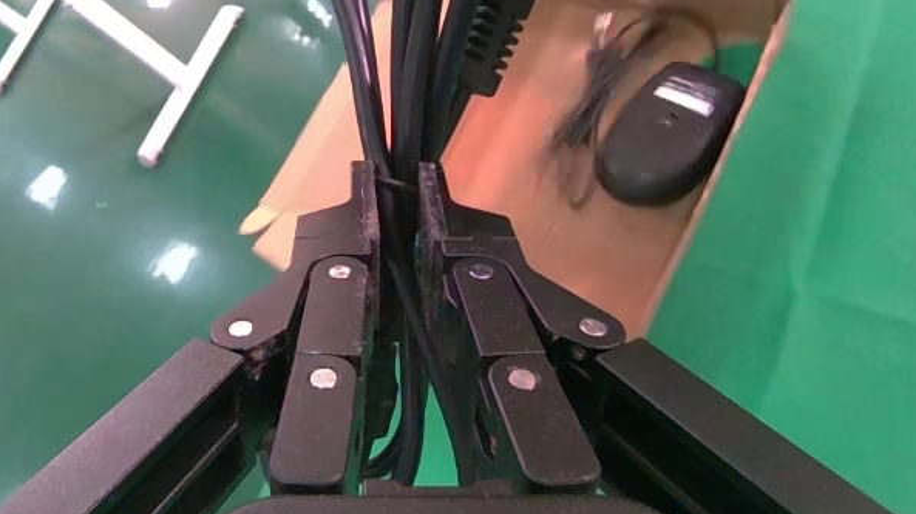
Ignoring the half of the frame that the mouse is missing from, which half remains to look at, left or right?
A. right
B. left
A
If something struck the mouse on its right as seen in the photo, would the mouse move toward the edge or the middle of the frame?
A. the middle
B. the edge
A
